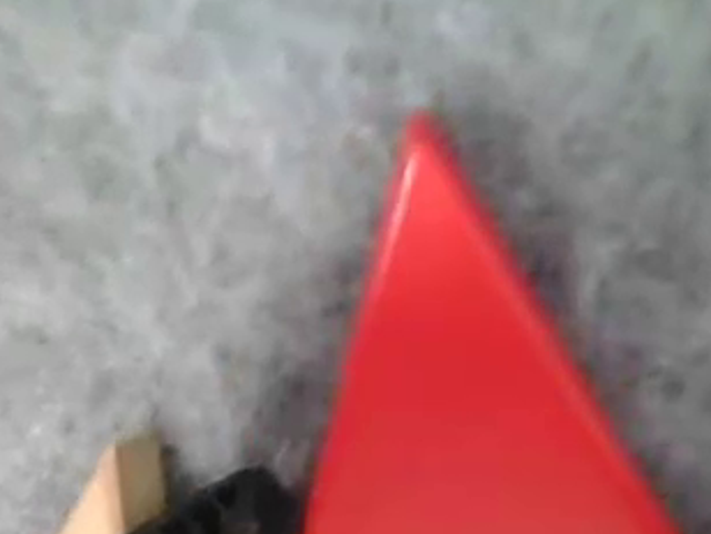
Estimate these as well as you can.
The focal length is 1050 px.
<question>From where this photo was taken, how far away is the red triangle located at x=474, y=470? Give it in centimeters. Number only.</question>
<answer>10.3</answer>
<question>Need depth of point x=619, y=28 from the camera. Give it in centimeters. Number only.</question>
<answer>8.9</answer>
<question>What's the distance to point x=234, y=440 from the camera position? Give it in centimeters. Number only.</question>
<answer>11.0</answer>
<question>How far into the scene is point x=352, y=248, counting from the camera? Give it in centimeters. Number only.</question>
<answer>9.9</answer>
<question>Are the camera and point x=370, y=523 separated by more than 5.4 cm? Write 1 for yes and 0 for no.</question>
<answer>1</answer>
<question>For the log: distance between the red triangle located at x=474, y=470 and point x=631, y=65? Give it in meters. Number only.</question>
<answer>0.041</answer>
